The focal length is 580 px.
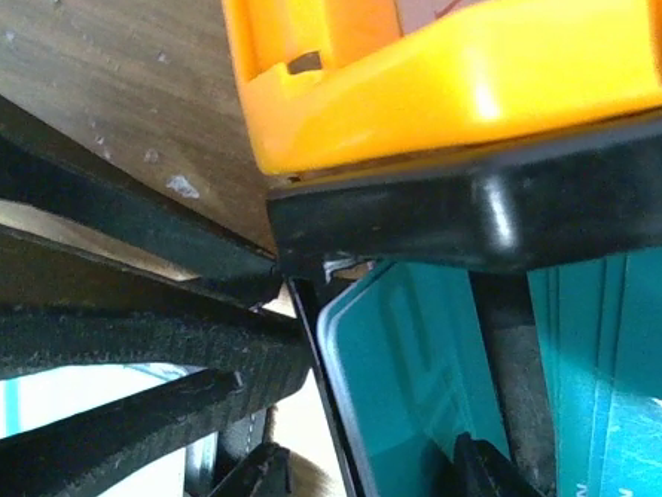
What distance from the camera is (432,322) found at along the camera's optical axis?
0.305 ft

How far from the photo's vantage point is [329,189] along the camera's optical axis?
67mm

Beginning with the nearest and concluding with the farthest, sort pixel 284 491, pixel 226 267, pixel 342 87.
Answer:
pixel 342 87, pixel 284 491, pixel 226 267

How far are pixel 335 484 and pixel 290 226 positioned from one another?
9.4cm

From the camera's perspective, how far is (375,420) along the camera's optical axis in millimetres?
78

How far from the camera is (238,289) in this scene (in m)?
0.131

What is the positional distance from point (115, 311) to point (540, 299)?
7.6 centimetres

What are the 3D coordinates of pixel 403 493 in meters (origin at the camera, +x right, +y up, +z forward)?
(0.010, -0.035, 0.081)

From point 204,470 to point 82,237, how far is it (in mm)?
67

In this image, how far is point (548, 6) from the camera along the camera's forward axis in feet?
0.138

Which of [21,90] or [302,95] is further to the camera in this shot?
[21,90]

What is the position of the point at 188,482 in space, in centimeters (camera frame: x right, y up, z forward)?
(-3.5, -5.8, 14.4)

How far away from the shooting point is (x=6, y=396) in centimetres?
16.2

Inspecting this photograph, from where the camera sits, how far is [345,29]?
0.269 ft

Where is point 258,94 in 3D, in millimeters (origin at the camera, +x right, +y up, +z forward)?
(-10, 22, 86)

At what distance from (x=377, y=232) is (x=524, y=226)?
1.9 centimetres

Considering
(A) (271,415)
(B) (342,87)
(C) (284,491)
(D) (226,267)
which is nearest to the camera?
(B) (342,87)

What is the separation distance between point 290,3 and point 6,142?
0.180 feet

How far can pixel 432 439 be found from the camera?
89 mm

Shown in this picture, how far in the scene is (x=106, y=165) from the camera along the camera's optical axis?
0.114 metres

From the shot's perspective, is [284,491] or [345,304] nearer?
[345,304]

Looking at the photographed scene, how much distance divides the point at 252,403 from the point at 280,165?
0.166ft

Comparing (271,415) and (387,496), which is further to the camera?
(271,415)
